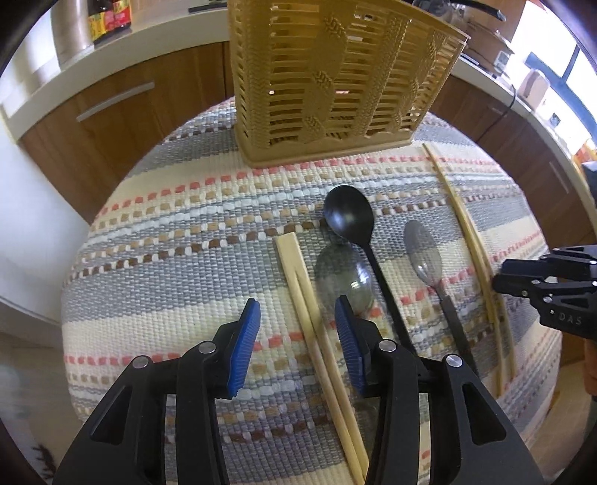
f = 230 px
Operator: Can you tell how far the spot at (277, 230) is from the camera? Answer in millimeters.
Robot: 152mm
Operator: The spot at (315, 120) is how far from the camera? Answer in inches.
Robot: 5.7in
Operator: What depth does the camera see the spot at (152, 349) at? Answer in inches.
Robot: 4.4in
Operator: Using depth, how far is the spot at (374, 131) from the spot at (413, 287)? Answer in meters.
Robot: 0.134m
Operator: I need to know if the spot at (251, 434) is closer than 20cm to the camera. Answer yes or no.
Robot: Yes
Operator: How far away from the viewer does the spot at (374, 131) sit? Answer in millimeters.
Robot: 176mm
